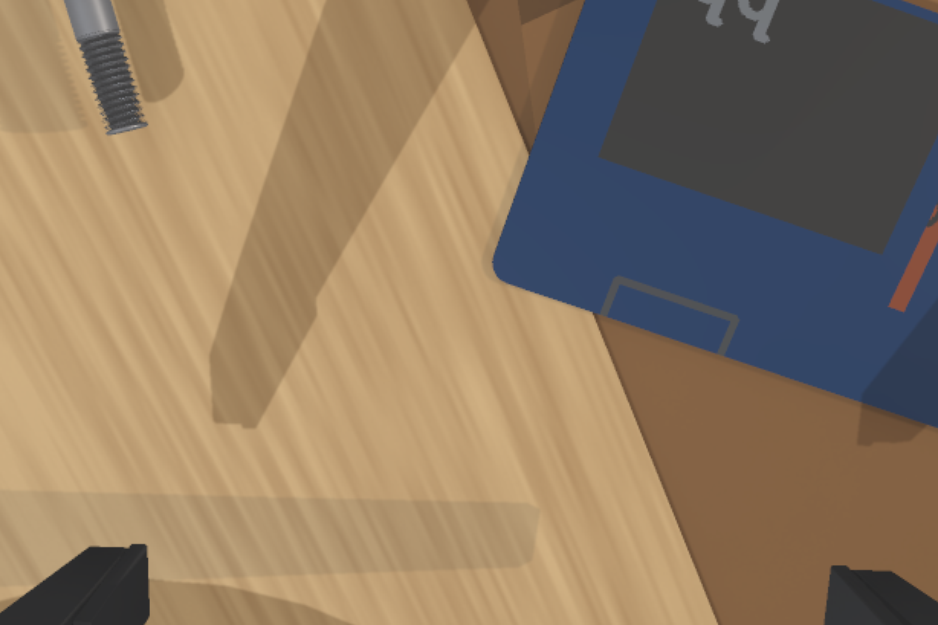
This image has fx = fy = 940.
### Determine the axial distance between the fingertips and the bolt.
~1.0 cm

### The gripper should point straight at the bolt. How far must it move in each in-plane direction?
5.2 cm left, 7.3 cm up

### Forward distance along the gripper's pointing direction, fingertips to the card?
~1.9 cm

### How far in the gripper's pointing direction does the spot at 332,8 lie beyond the fingertips?
~1.9 cm

